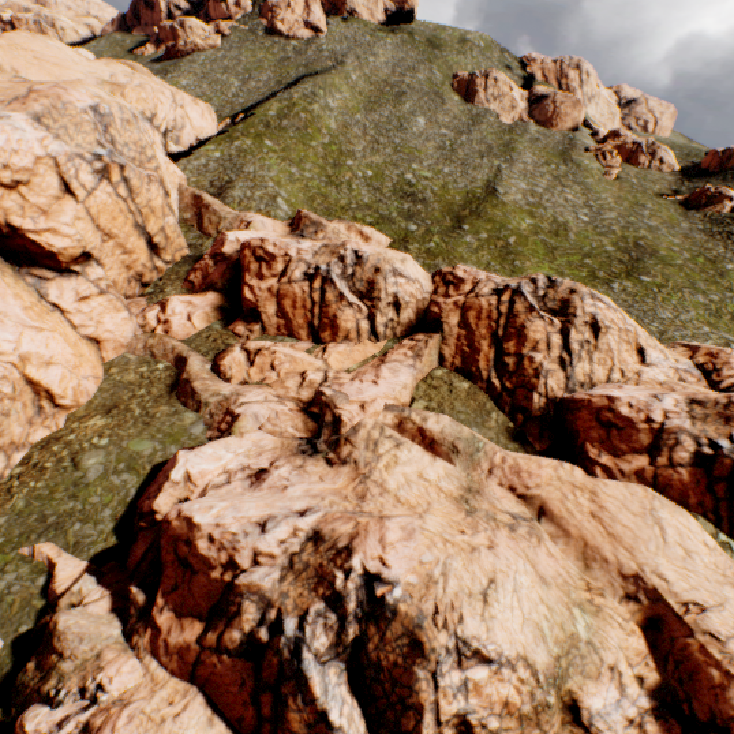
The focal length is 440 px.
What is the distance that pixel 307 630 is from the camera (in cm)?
1642

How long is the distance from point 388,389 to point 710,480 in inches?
786

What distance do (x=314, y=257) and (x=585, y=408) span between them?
24.8 m

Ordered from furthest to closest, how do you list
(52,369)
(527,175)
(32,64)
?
(527,175), (32,64), (52,369)

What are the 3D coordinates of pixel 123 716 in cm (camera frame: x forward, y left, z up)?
(1620, 858, -1231)

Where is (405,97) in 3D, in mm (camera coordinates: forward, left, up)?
(75966, -7013, 48417)

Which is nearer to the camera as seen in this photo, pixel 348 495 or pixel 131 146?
pixel 348 495

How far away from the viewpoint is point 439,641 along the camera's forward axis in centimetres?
1568

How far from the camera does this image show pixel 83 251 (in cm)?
3369

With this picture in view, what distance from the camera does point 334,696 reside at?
52.1ft

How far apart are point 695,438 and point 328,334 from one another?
86.8 feet

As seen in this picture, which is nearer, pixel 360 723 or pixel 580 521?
pixel 360 723

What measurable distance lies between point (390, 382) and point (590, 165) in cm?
5807

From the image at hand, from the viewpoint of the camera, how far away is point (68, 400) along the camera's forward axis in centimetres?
3062

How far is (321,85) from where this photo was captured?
69.3m

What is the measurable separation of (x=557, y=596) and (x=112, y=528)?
22626mm

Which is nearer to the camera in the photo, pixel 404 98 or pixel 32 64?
pixel 32 64

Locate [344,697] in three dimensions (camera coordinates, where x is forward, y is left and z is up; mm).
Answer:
(16157, 783, -11757)

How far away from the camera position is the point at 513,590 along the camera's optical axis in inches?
704

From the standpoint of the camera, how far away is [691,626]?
1906 centimetres

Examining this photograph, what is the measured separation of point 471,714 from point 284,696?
255 inches

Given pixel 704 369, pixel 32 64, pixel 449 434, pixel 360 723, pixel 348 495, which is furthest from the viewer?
pixel 32 64

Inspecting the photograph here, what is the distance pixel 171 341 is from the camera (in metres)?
35.7
